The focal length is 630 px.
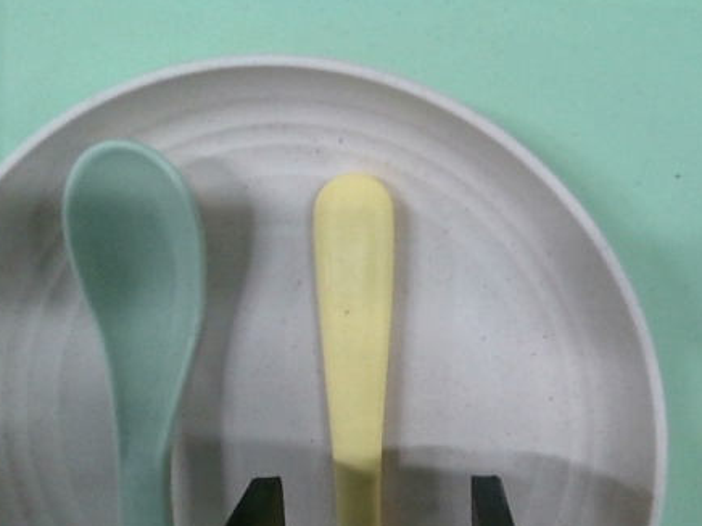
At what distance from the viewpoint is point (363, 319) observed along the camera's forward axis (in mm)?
162

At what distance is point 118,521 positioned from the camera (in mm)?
188

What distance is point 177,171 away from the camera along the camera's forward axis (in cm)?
16.5

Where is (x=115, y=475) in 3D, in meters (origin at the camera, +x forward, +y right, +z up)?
(0.188, -0.069, -0.062)

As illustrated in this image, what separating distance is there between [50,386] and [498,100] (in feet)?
0.49

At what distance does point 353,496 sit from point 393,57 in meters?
0.12

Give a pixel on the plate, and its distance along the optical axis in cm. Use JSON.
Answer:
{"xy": [543, 375], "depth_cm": 17.0}

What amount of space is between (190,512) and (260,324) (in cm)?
6.0

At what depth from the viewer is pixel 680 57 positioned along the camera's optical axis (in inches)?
6.36

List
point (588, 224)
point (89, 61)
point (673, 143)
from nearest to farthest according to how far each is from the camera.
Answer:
point (588, 224)
point (673, 143)
point (89, 61)

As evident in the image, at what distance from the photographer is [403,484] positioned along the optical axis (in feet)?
0.58

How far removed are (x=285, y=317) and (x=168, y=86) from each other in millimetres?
68

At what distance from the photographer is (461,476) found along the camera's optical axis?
0.17 m

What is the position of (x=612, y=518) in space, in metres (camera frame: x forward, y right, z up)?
(0.157, 0.070, -0.068)

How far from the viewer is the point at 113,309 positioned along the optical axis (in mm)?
170

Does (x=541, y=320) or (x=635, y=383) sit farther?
(x=541, y=320)

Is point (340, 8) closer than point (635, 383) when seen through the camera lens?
No

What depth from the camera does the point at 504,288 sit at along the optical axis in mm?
171

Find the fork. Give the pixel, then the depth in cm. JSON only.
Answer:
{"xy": [353, 375], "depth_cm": 16.3}
